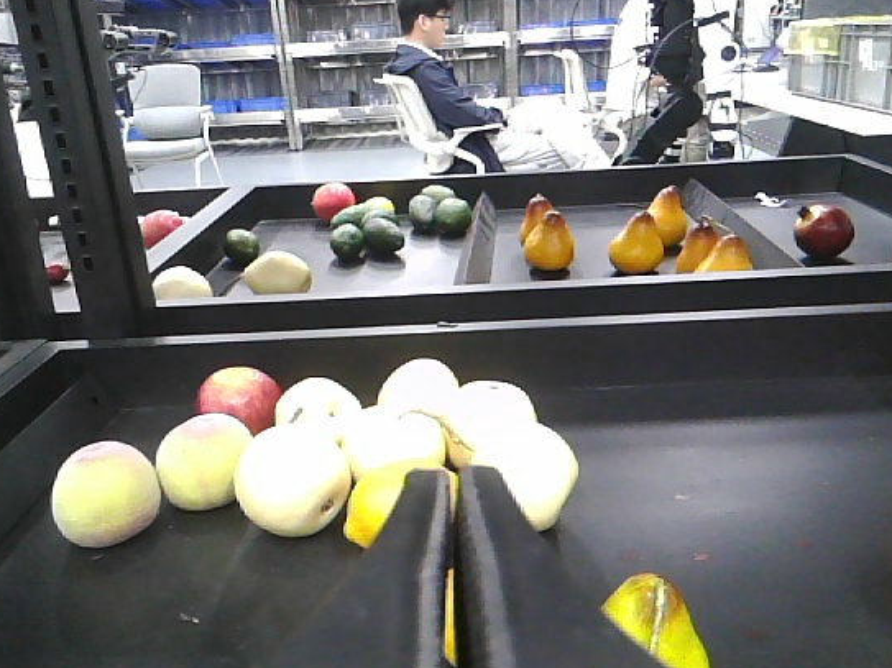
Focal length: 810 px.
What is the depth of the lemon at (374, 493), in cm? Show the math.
Physical size ≈ 6.0 cm
Edge pixels: (352, 541), (390, 463)
Size in pixels = √((390 - 352)² + (541 - 463)²) = 87 px
Distance = focal length · physical size / size in pixels = 810 · 6.0 / 87 = 55.9 cm
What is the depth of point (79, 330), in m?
0.932
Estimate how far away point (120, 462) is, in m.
0.618
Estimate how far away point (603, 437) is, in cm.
73.2
